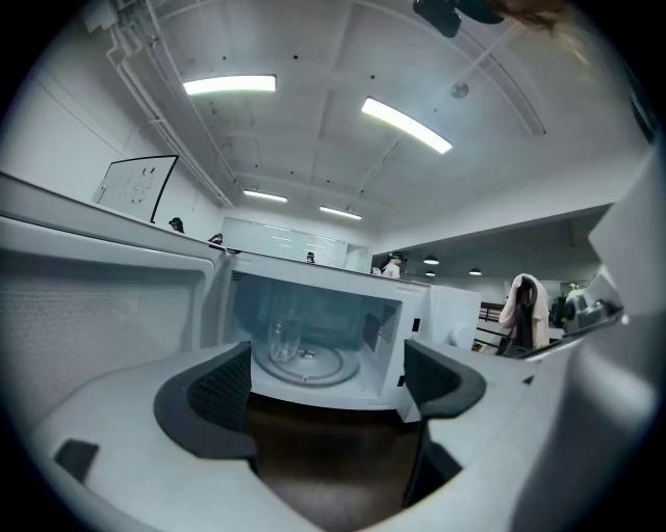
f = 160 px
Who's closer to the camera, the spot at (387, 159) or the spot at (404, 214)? the spot at (387, 159)
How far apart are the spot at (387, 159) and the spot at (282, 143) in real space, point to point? 8.0 feet
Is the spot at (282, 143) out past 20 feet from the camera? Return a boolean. false
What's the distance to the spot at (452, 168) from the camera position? 8.3 feet
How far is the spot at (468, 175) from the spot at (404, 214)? 6.9 feet
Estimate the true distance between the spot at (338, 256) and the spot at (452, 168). 13.3 feet
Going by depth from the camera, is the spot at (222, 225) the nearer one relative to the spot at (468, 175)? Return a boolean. false
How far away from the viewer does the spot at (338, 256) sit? 17.6 feet
